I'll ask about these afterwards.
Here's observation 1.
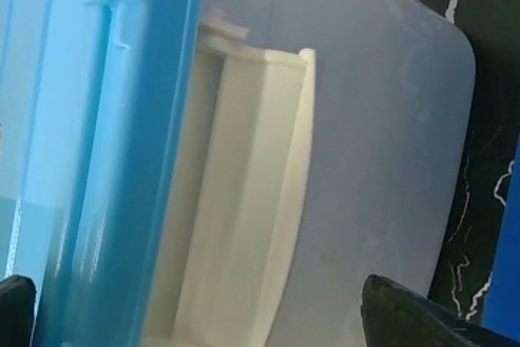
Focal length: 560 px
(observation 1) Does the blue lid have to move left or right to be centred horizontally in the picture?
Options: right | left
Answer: right
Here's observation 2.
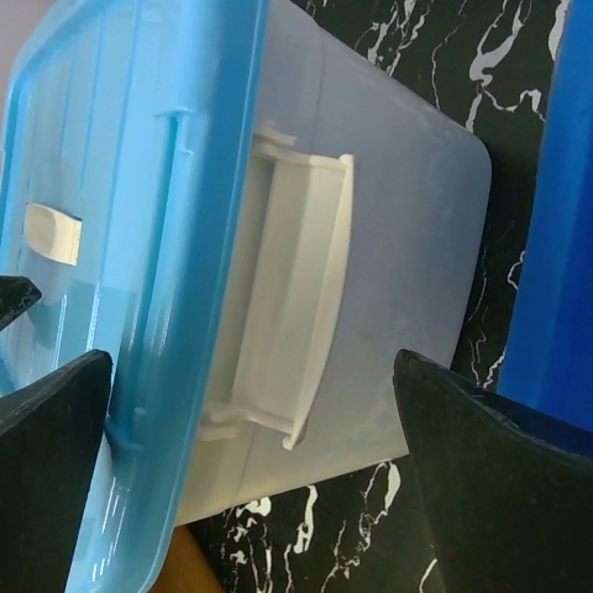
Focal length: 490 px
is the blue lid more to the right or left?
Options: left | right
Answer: left
